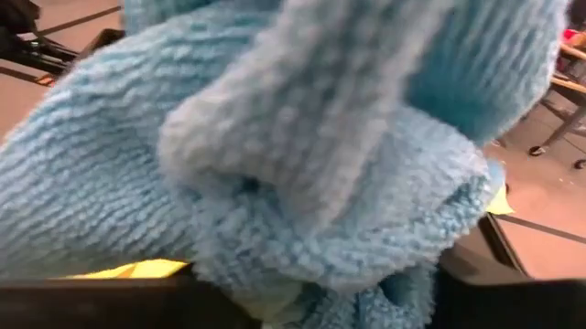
Distance from camera: which is greater, the spot at pixel 248,307 or the spot at pixel 519,160? Answer: spot at pixel 519,160
Depth to the spot at pixel 562,216, please. (Unit: centimetres) Digits only. Answer: 231.3
How far into the scene is the spot at pixel 124,300, counting from the camera? (Unit: centimetres) Digits only. Answer: 3.5
So how far is the spot at pixel 562,216 from the spot at pixel 248,307? (Unit: centimetres) Digits only. Answer: 311.4
What is the distance between the camera and the spot at pixel 453,94? (Unit: centimetres) Digits only. Answer: 6.1
What's the depth of the spot at pixel 510,83 in this frame? (Unit: centimetres) Digits only. Answer: 5.8
What distance is the spot at pixel 82,123 from the camera at? (Unit: centimetres) Digits only. Answer: 5.6
